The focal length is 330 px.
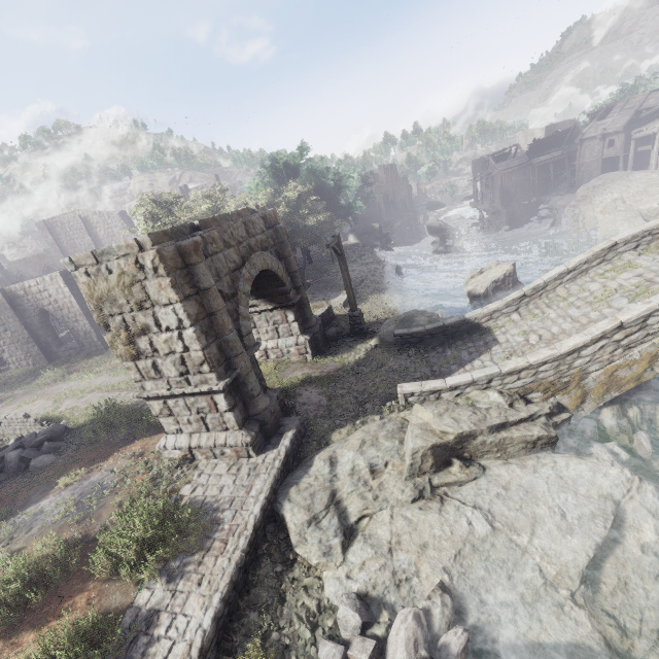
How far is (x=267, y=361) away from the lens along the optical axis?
1438cm

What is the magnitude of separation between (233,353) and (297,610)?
554cm

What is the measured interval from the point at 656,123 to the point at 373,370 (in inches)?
1764

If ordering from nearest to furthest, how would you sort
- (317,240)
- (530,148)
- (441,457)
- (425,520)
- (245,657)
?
(245,657) < (425,520) < (441,457) < (317,240) < (530,148)

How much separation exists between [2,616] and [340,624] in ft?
19.7

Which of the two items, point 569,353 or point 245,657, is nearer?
point 245,657

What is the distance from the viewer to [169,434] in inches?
375

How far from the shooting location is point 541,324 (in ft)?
34.7

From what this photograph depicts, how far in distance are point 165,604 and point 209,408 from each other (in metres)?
3.99

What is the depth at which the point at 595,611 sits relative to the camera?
5723mm

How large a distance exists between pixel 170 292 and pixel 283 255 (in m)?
6.35

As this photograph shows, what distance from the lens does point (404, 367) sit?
11414 millimetres

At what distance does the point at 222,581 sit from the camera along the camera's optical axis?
5965 mm

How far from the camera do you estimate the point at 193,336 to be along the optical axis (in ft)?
25.4

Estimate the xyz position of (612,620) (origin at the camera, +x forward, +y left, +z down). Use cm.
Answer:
(563, -483, 497)

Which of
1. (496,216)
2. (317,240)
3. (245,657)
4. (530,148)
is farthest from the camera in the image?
(530,148)

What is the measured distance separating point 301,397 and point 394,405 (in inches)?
131

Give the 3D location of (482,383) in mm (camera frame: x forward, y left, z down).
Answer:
(9125, -4235, 1497)

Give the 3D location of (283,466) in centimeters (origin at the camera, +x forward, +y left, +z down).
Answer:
(837, 116, 349)

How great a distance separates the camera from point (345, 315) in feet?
63.4

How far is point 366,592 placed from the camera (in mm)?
6066

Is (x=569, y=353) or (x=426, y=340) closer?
(x=569, y=353)

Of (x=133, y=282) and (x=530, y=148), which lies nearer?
(x=133, y=282)
